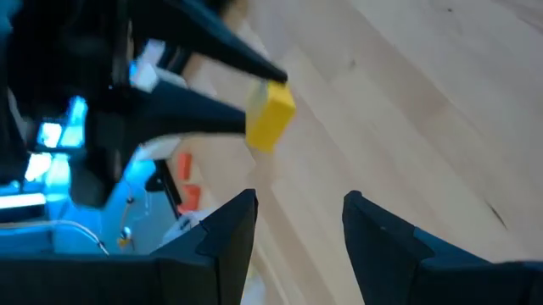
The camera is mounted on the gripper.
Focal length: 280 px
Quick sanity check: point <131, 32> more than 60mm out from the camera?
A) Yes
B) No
A
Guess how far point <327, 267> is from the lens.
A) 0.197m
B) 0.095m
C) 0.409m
C
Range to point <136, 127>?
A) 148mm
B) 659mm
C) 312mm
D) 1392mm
A
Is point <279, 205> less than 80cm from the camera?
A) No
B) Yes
B
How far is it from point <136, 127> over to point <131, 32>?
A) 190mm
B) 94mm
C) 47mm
C
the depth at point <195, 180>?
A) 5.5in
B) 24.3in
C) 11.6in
B
